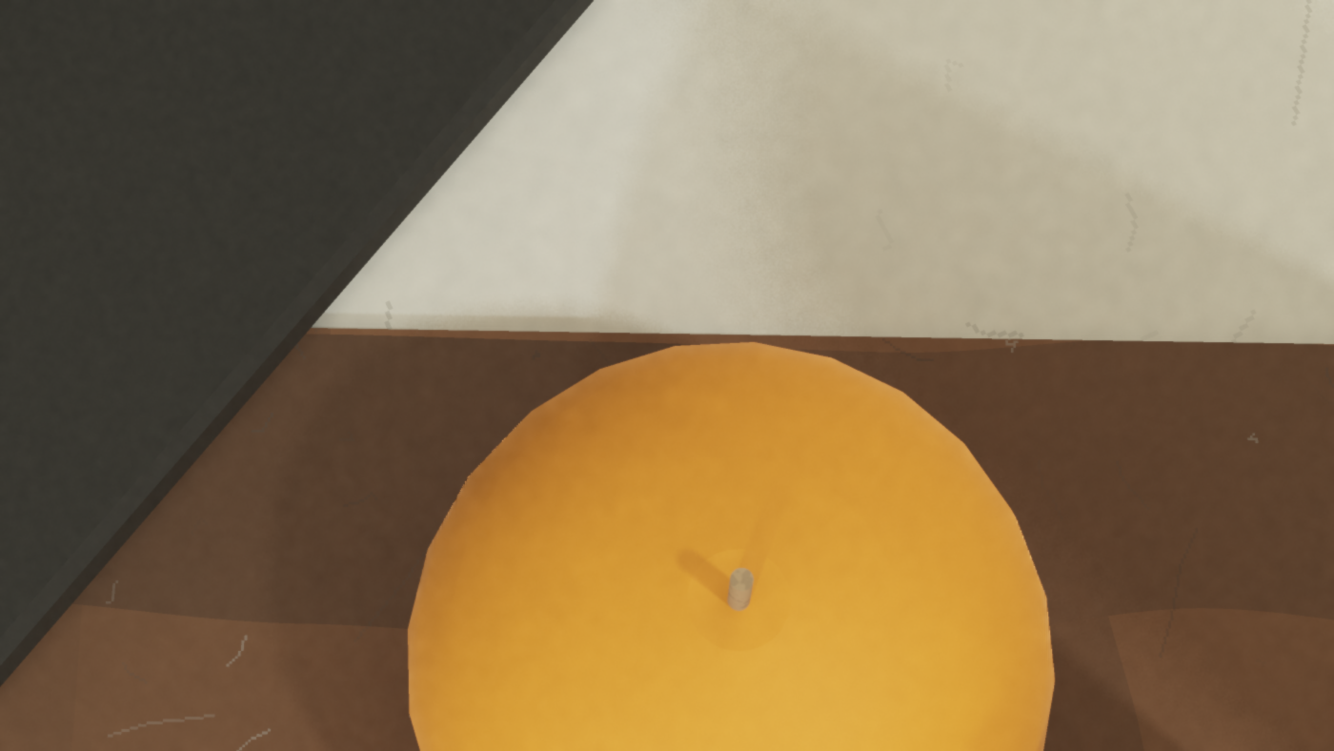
**How far away does pixel (284, 256) sit from the point where this was shot? (Unit: cm) Return JSON.**
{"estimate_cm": 34.1}

**Pixel (78, 483) and pixel (581, 665): distance? (Unit: cm) Return JSON.**
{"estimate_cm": 10.1}

**Does pixel (356, 182) sit beyond the 80 cm mark from the camera? Return JSON.**
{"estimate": false}

**What is the distance between the camera and pixel (78, 483)? (Unit: cm) Return JSON.**
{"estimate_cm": 33.1}

**In this image, which is closer: pixel (291, 300) or pixel (581, 665)? Return JSON.**
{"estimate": "pixel (581, 665)"}

**I need to know if pixel (912, 585) is closer than 42 cm to the camera. Return JSON.**
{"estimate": true}

**distance from camera to pixel (171, 90)? (Unit: cm) Return JSON.**
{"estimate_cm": 34.9}

